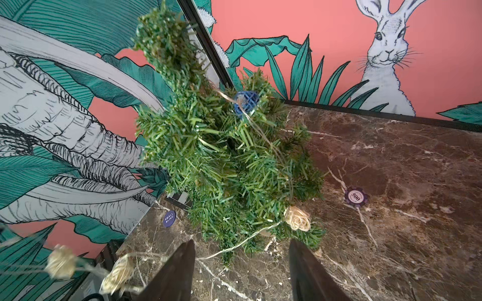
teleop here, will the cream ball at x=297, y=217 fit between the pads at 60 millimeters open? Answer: Yes.
